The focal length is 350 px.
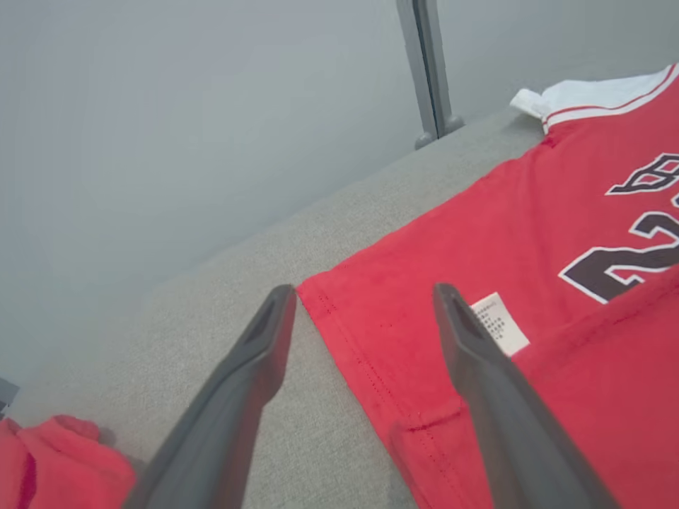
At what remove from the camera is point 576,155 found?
0.826 feet

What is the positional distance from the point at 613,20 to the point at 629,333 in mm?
840

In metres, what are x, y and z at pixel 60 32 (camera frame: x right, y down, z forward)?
(-0.340, -0.272, 0.441)

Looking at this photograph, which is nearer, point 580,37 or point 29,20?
point 29,20

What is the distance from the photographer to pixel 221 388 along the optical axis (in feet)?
0.228

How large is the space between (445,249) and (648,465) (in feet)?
0.499

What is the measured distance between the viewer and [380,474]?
0.158 meters

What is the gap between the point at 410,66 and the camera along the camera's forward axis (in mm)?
598

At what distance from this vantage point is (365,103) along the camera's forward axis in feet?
1.984

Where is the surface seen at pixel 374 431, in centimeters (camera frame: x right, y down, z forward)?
(1.8, 9.1, 17.3)

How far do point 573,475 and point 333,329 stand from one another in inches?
7.11

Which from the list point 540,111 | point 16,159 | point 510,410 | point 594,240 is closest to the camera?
point 510,410

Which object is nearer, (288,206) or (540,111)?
(540,111)

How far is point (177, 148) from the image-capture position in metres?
0.552

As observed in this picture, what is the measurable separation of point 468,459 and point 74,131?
608 millimetres

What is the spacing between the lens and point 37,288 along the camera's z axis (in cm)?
59.1

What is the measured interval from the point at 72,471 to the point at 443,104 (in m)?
0.716

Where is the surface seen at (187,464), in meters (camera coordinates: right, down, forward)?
(-0.025, 0.034, 0.056)

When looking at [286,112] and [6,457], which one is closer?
[6,457]

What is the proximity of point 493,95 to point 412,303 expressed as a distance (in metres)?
0.643

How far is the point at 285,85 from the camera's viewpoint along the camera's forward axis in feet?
1.809

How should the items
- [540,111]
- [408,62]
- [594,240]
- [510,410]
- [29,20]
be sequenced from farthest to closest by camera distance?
[408,62], [29,20], [540,111], [594,240], [510,410]

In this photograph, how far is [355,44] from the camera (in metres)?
0.552
